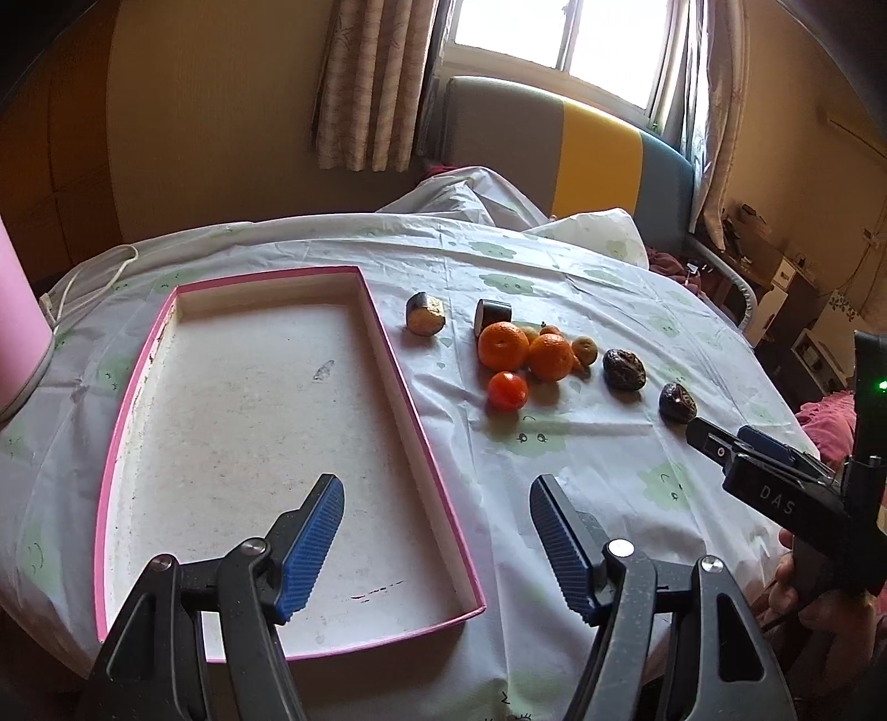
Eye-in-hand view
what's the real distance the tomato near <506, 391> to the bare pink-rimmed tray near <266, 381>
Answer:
172 millimetres
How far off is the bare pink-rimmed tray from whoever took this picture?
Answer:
225 millimetres
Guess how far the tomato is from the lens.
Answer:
236 millimetres
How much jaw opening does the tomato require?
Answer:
29 millimetres
